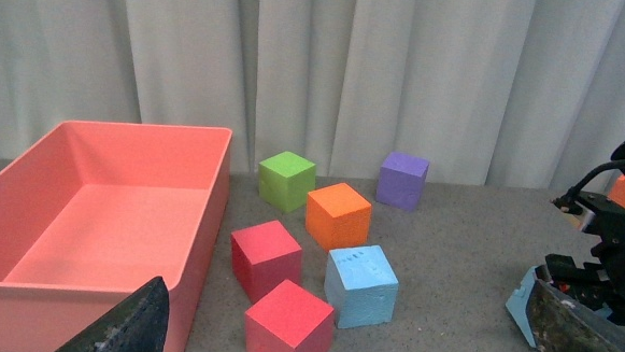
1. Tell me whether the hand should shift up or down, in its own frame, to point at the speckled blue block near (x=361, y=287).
down
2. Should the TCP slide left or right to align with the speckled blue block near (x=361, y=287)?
right
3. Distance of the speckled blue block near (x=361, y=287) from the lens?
0.420 metres
